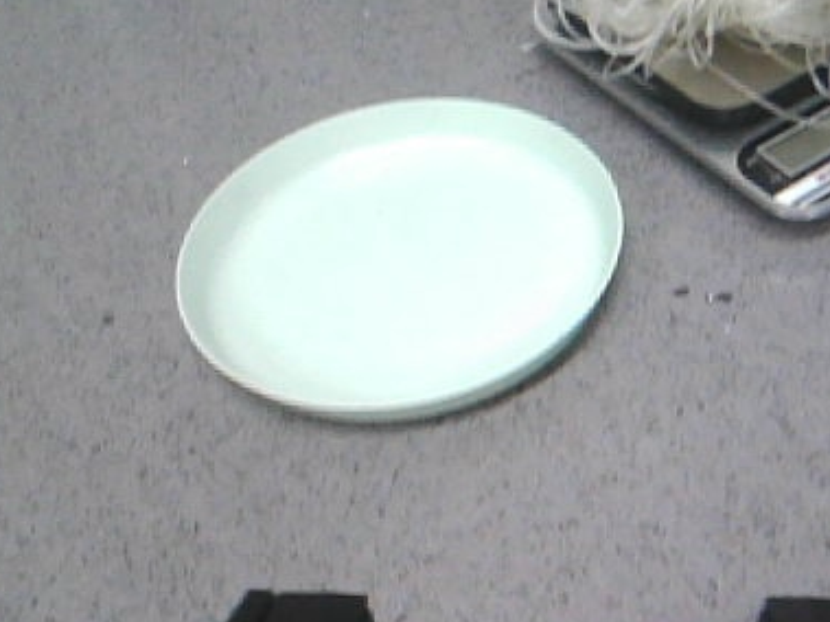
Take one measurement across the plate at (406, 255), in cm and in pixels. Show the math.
Actual size ≈ 18.0 cm
Edge pixels: (180, 259), (616, 259)
Apparent size = 616 − 180 = 436 px
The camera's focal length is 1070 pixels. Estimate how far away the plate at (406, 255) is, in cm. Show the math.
Distance from the camera = focal length × actual size / apparent size = 1070 × 18.0 / 436 = 44.2 cm
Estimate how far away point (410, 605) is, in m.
0.36
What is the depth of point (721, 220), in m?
0.46
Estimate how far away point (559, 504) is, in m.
0.38
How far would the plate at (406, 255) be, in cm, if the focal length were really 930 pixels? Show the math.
Distance from the camera = focal length × actual size / apparent size = 930 × 18.0 / 436 = 38.4 cm
